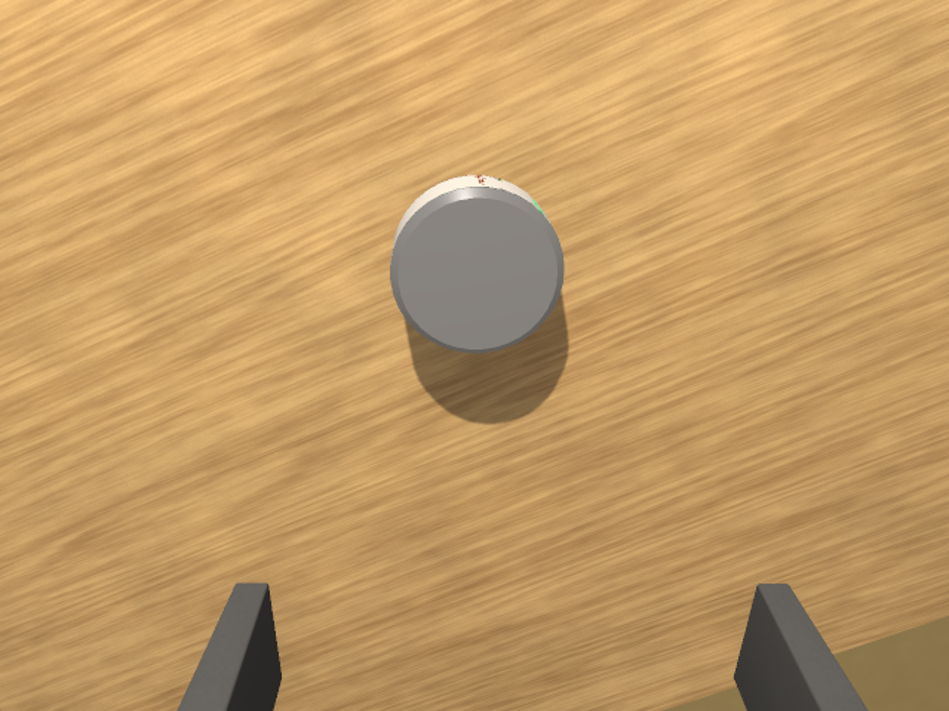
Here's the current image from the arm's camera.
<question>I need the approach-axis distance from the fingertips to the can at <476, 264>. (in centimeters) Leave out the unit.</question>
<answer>23.3</answer>
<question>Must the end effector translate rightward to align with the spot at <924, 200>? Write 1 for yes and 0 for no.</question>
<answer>1</answer>
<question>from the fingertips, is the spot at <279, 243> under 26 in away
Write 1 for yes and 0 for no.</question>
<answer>1</answer>
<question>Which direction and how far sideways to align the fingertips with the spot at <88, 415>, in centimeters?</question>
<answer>left by 22.1</answer>
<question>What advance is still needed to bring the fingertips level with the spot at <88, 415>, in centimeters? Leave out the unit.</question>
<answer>25.8</answer>
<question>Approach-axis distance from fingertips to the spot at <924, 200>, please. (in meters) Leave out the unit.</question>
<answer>0.278</answer>
